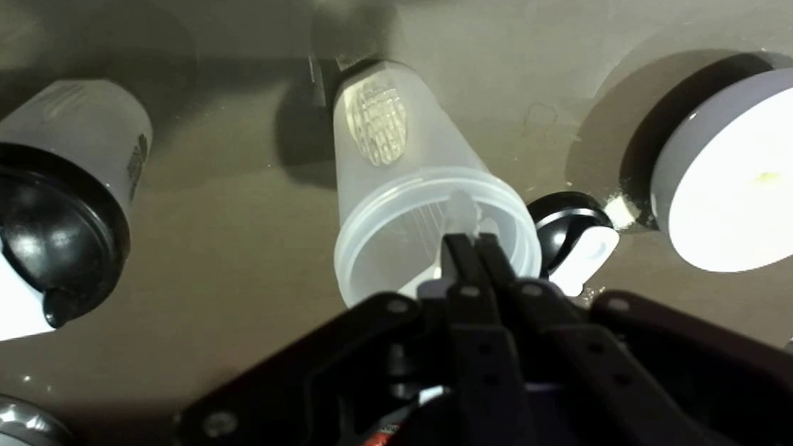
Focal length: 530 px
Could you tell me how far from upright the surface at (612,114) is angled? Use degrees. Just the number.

90

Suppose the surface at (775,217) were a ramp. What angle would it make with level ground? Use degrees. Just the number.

35

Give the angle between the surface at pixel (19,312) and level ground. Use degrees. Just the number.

10

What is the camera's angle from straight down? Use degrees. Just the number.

37

